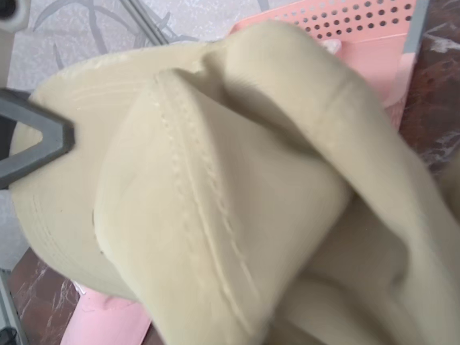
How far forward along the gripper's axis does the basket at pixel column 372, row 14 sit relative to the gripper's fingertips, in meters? 0.362
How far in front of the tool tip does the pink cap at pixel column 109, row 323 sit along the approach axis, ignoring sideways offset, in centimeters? 17.5
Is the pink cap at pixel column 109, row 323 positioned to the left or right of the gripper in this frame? left
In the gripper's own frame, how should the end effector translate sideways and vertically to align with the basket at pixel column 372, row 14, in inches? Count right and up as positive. 8.5, 3.6
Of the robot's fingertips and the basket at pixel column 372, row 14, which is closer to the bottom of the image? the robot's fingertips
